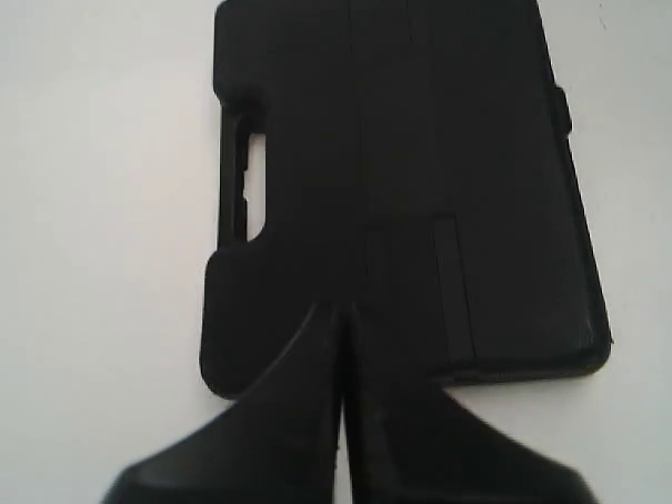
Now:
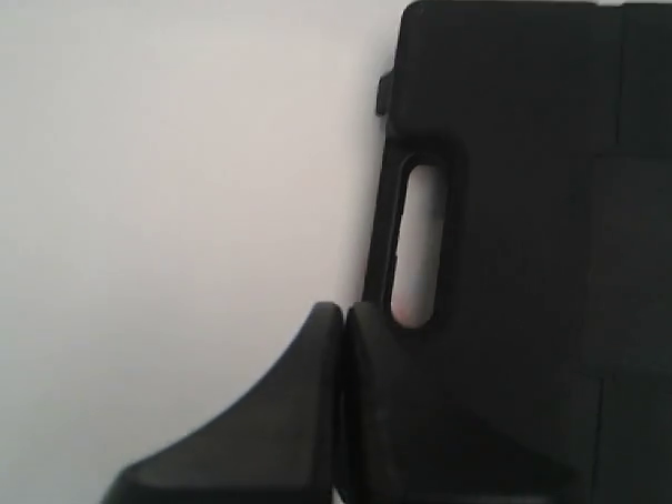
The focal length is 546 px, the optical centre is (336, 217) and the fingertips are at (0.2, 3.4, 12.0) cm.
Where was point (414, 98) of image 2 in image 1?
[230, 68]
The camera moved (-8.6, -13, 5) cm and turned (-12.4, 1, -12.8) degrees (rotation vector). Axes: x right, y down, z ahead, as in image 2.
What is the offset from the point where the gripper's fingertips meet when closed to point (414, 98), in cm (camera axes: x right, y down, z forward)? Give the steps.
Match in image 1: (230, 68)
Lens distortion: small
Without the rotation = (230, 68) rotated by (12.4, -1, 12.8) degrees = (263, -93)
Disparity in y = -93 - 98 = -191 px
Pixels from centre = -93 - 217 = -310 px
Depth = (focal length · move down - pixels from centre · move ahead) / disparity = (546 · (-13) - (-310) · 5) / (-191) = (-7098 - (-1550)) / (-191) = -5548 / (-191) = 29.0 cm
Right of the camera = (x - centre x) · depth / focal length = (414 - 336) · 29.0 / 546 = 4.1 cm
Down from the camera = (y - centre y) · depth / focal length = (98 - 217) · 29.0 / 546 = -6.3 cm
Offset = (right, down, depth) - fingertips = (4.1, -6.3, 29.0) - (0.2, 3.4, 12.0) = (3.9, -9.7, 17.0) cm
Between the fingers? no
